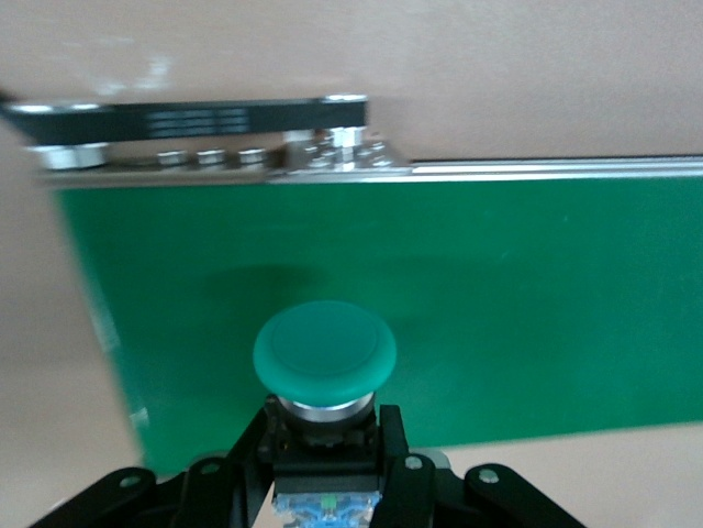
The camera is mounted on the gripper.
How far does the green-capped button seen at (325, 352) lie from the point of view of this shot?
12.9cm

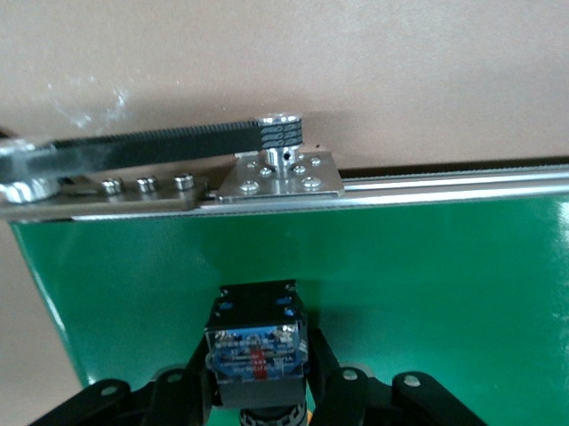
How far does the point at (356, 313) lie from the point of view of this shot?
14.6cm

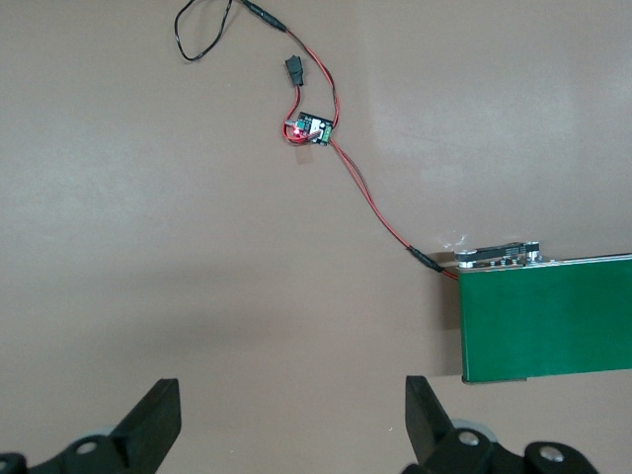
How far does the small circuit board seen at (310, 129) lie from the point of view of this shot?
53.0cm

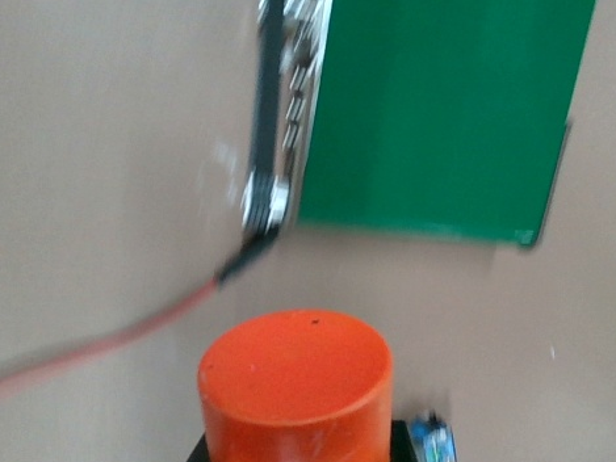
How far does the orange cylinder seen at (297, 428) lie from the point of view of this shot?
10.4cm

